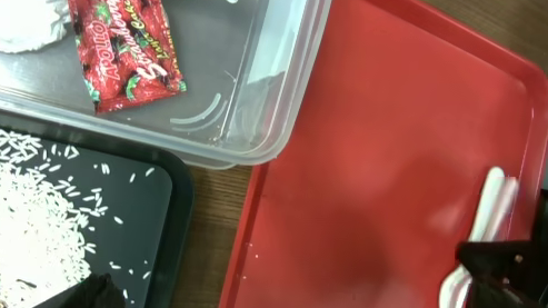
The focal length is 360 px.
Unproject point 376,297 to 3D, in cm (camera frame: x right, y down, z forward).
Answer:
(8.8, 12.3, 30.1)

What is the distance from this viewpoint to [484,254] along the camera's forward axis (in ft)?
0.950

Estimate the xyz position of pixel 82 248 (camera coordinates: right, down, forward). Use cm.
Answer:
(-11.8, 5.9, 22.8)

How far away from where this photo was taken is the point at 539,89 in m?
0.354

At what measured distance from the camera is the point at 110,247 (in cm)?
23.4

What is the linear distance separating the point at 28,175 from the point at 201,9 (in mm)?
150

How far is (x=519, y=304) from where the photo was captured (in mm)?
70

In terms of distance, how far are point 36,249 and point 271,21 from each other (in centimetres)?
20.1

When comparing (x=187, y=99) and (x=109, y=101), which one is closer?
(x=109, y=101)

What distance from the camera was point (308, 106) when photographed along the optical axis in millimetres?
280

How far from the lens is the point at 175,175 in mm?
245

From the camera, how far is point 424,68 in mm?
317

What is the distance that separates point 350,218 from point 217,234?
10.9 cm

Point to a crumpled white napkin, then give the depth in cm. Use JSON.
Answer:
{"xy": [6, 13], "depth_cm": 20.1}

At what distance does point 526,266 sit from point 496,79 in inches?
7.40

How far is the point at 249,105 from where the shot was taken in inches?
9.73

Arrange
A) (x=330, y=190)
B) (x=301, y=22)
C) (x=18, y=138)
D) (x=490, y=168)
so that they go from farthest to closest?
(x=490, y=168), (x=330, y=190), (x=18, y=138), (x=301, y=22)

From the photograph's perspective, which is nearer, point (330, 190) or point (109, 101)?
point (109, 101)
